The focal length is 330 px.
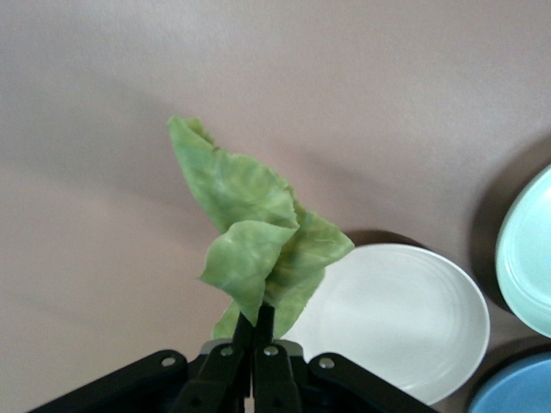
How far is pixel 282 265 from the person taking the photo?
0.15 m

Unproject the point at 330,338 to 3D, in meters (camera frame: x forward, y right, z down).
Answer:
(0.337, 0.053, 0.130)

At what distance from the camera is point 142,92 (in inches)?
11.13

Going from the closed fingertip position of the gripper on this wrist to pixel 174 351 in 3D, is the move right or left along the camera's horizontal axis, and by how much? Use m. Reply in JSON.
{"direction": "left", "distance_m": 0.026}

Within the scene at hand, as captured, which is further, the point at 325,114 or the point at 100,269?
the point at 100,269

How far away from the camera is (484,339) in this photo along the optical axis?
1.000 feet

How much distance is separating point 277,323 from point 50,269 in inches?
12.25

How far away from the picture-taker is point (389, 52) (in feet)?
0.85

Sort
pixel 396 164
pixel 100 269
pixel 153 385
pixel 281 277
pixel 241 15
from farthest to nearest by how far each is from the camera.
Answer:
pixel 100 269
pixel 396 164
pixel 241 15
pixel 281 277
pixel 153 385

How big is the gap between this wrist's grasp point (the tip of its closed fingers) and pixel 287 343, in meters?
0.04

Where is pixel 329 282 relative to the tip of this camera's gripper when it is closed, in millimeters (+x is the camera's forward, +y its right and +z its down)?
(152, 59, 6)

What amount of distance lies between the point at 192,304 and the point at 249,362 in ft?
0.80

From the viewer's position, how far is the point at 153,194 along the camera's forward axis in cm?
31.2

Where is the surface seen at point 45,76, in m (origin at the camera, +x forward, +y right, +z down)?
(0.284, -0.200, -0.115)

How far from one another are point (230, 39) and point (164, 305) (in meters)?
0.27

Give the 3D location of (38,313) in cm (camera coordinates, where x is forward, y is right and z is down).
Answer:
(37.0, -26.9, 11.6)

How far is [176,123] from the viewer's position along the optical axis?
137 mm

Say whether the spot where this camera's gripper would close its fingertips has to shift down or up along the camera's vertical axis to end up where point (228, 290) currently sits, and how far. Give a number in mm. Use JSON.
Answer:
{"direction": "up", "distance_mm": 31}

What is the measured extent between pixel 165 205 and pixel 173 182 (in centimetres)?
2.4

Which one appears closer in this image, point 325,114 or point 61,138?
point 325,114

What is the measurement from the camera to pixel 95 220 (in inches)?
12.85

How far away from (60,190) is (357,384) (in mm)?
329

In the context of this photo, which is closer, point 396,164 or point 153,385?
point 153,385

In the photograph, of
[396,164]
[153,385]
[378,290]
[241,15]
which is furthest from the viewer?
[378,290]

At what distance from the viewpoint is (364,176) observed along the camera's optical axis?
29.1 centimetres

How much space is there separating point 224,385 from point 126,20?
0.940 feet

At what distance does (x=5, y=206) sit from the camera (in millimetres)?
329
